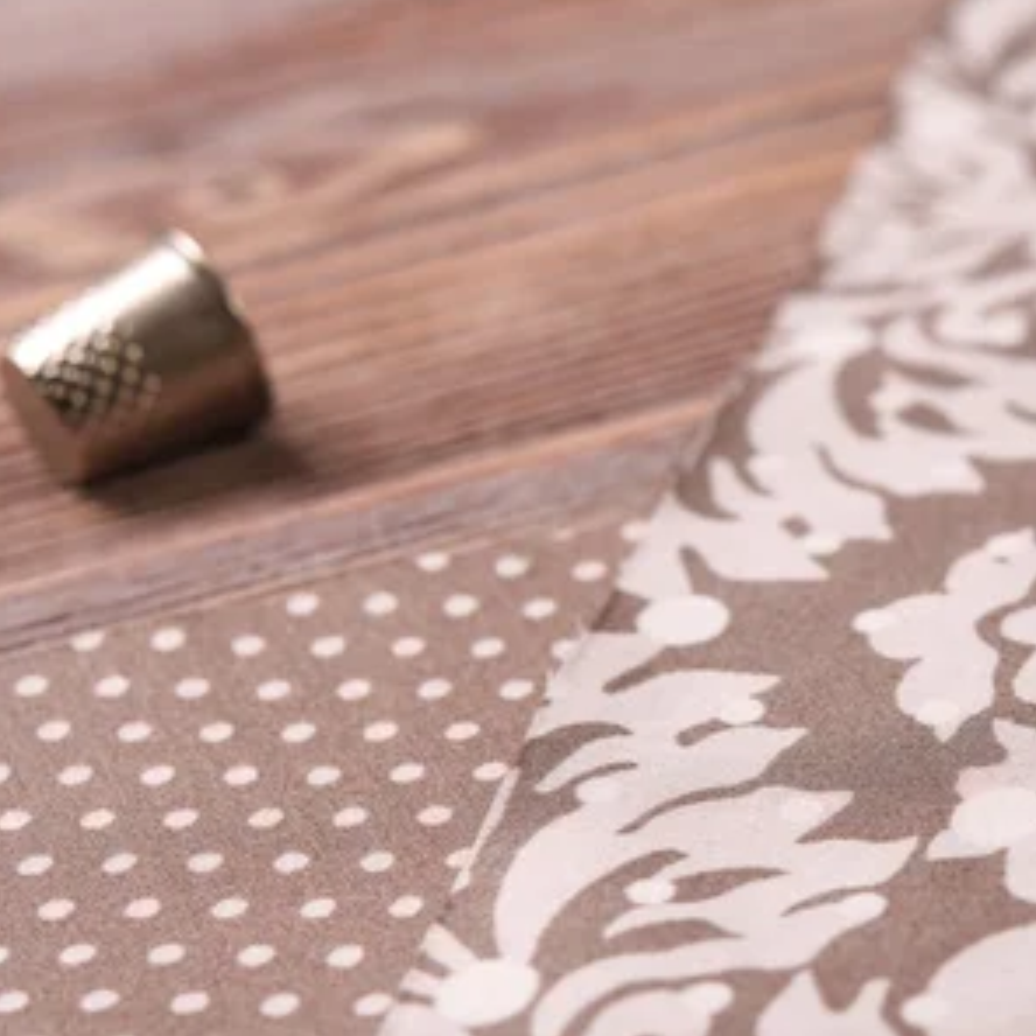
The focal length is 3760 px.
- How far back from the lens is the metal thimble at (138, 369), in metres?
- 0.339 m
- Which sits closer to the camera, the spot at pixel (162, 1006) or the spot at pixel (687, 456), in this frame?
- the spot at pixel (162, 1006)
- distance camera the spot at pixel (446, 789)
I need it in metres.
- 0.302 m
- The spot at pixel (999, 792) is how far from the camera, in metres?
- 0.295 m
